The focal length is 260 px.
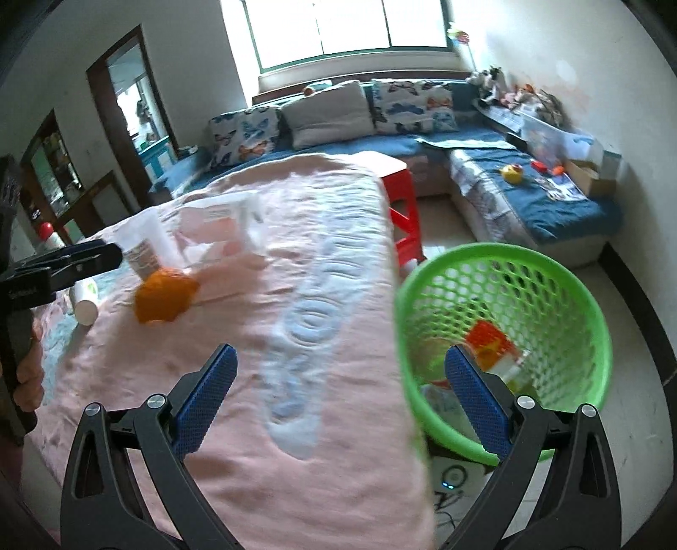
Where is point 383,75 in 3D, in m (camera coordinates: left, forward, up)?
(-0.361, 1.747, 1.682)

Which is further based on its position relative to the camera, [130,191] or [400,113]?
[130,191]

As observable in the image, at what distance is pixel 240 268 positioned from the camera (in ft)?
0.992

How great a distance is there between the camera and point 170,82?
141.8 cm

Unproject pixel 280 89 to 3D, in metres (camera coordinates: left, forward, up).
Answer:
(0.518, 1.804, 1.579)

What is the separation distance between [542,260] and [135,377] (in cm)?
51.7

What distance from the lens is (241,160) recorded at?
63.23 inches

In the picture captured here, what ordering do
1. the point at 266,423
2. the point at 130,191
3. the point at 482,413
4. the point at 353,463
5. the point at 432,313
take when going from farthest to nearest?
the point at 130,191
the point at 432,313
the point at 266,423
the point at 353,463
the point at 482,413

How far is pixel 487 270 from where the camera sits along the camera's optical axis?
31.3 cm

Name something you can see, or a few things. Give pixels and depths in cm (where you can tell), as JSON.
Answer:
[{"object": "blue corner sofa", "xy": [550, 203], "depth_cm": 77.2}, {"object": "red plastic stool", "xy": [400, 185], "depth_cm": 84.5}, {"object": "orange crumpled wrapper", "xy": [166, 296], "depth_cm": 25.7}, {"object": "clear plastic bag", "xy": [219, 224]}, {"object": "green plastic basket", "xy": [563, 275], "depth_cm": 24.4}, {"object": "white bottle", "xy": [84, 301]}]

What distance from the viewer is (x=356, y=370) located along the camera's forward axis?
19.1 cm

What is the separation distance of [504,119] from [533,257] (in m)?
1.657

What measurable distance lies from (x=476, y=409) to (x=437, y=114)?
6.371 feet

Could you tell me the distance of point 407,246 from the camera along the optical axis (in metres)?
1.029

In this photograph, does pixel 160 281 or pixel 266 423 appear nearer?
pixel 266 423

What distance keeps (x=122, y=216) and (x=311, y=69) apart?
105.52 inches

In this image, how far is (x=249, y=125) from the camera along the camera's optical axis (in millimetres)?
1598

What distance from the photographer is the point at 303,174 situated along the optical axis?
18.21 inches
